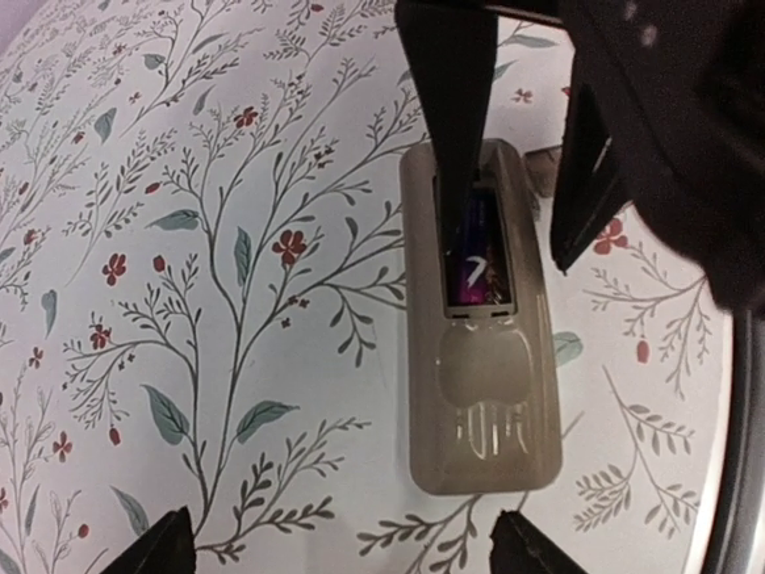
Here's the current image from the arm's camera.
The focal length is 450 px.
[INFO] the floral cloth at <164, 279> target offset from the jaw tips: left by 83 millimeters, up by 15 millimeters and forward by 122 millimeters
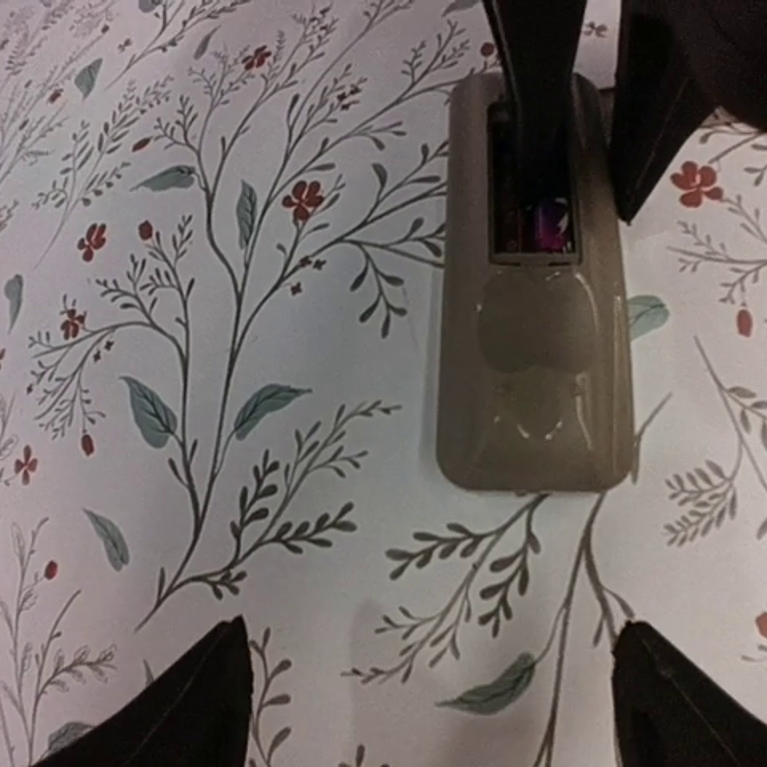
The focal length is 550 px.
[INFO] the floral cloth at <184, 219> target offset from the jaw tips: left by 92 millimeters, up by 61 millimeters and forward by 127 millimeters
